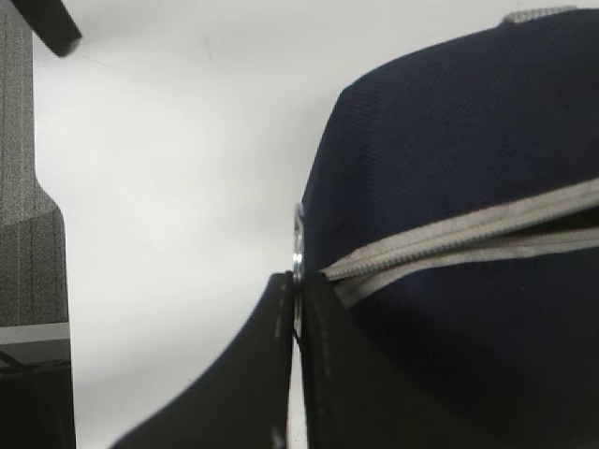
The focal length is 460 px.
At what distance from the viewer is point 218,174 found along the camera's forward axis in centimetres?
40.2

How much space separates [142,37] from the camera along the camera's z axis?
0.483 metres

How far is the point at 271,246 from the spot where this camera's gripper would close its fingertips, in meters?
0.246

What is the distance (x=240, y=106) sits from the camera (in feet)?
1.408

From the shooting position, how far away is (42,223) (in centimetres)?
134.0

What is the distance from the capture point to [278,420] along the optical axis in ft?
0.201

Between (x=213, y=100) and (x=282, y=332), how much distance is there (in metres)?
0.379

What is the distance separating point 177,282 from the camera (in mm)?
365

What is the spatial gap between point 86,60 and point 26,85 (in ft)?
4.365

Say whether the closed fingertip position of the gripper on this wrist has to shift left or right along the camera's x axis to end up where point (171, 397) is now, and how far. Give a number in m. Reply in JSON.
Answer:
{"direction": "left", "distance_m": 0.091}

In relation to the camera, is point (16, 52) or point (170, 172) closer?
point (170, 172)

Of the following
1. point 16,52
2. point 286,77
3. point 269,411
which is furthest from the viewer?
point 16,52

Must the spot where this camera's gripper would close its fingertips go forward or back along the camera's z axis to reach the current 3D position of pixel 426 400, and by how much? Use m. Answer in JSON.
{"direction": "back", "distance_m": 0.055}

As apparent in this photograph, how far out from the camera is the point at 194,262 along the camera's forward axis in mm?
370

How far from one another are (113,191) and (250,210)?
0.419 ft

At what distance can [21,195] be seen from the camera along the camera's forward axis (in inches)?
54.66

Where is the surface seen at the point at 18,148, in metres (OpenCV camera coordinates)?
(-0.897, -0.187, 1.465)

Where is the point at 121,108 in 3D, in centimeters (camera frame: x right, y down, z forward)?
(-17.5, -9.6, 44.7)

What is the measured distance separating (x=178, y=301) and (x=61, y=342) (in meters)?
0.604

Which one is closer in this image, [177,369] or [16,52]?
[177,369]

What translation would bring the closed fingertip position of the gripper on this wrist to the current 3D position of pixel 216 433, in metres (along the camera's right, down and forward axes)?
(-0.009, 0.003, -0.063)

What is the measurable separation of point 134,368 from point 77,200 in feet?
0.526

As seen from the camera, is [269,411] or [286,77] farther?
[286,77]

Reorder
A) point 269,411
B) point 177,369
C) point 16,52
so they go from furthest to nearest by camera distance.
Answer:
point 16,52
point 177,369
point 269,411

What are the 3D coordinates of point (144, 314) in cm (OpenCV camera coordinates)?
(-12.2, 8.3, 35.7)

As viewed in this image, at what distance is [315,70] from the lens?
434 mm

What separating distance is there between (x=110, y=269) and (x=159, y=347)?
0.262ft
